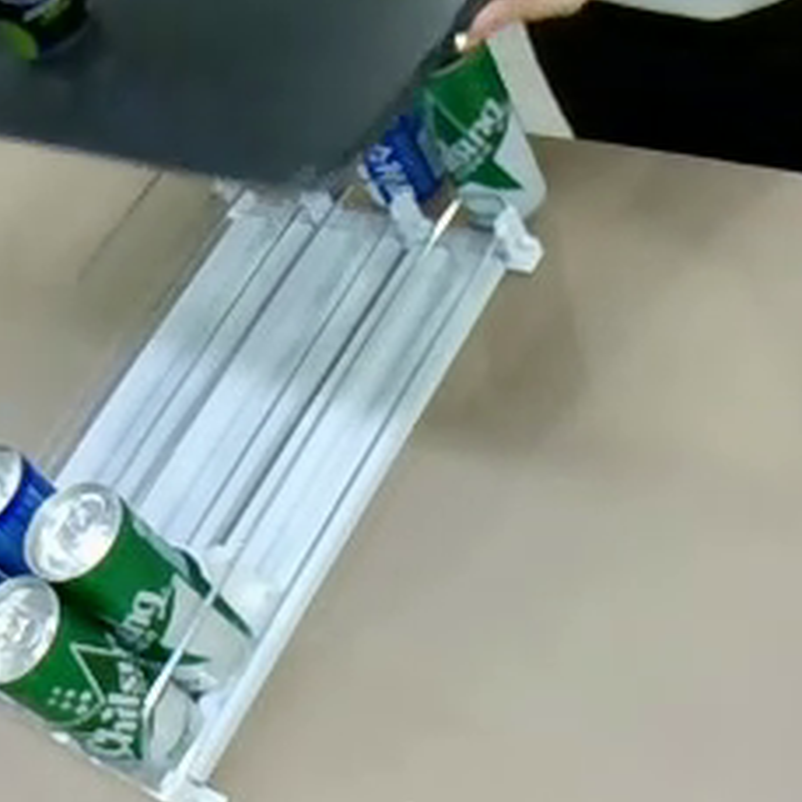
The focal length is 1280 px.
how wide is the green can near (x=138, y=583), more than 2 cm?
yes
